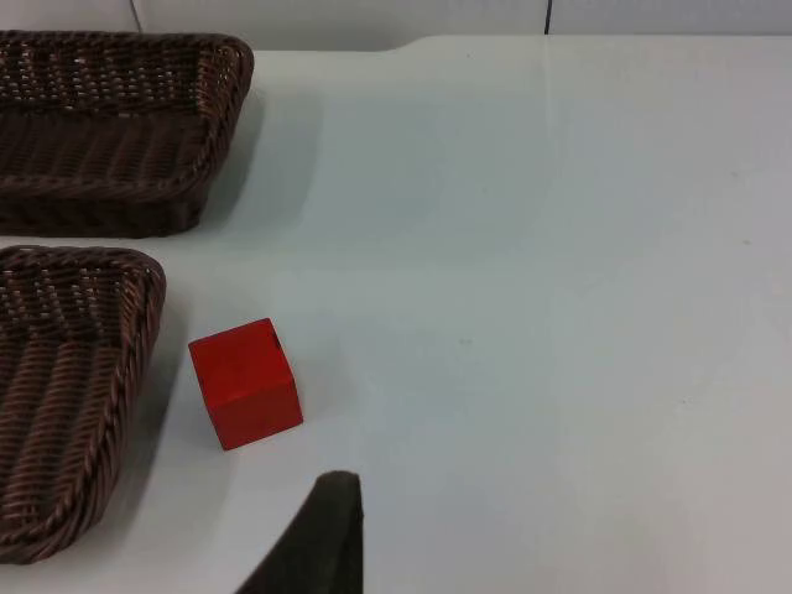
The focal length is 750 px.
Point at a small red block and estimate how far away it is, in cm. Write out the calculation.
Pixel: (240, 364)
Edge pixels: (229, 331), (264, 435)
Apparent size = √((264 − 229)² + (435 − 331)²) = 110 px
True size ≈ 6.4 cm
Distance from the camera = focal length × true size ÷ apparent size = 750 × 6.4 ÷ 110 = 43.6 cm
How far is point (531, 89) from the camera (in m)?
0.66
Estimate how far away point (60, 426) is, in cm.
44.5
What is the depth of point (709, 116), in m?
0.62
